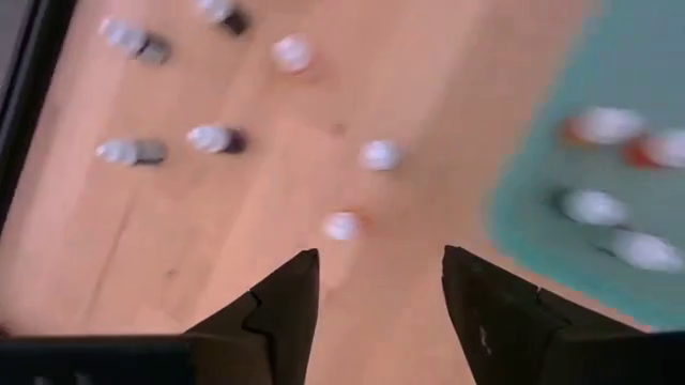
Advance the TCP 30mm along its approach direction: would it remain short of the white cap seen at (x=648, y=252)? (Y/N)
Y

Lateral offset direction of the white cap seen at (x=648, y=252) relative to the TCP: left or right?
That's right.

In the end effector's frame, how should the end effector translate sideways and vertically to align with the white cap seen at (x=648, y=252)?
It's 143mm right and 31mm down in the gripper's frame.

